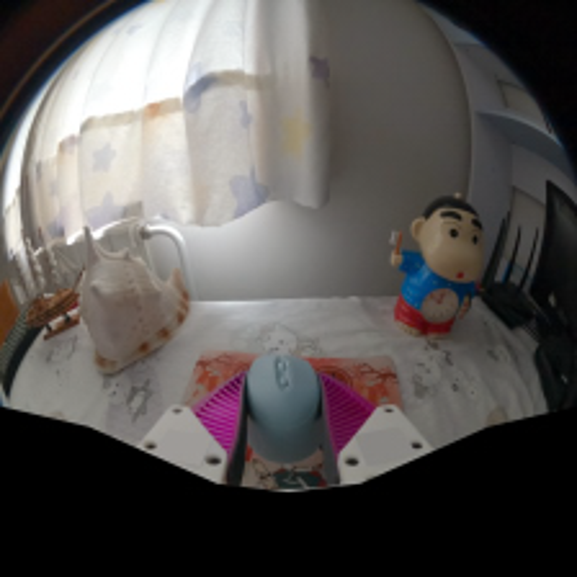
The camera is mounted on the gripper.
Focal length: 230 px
1. From the camera's viewpoint, is the spot at (209, 189) closer in than the spot at (377, 148)? Yes or no?
Yes.
2. Camera-to-spot at (112, 385) range?
212 mm.
3. The spot at (403, 142) is how far from the camera?
411 mm.
4. How much distance separates the camera from the spot at (184, 197)?
411 mm.
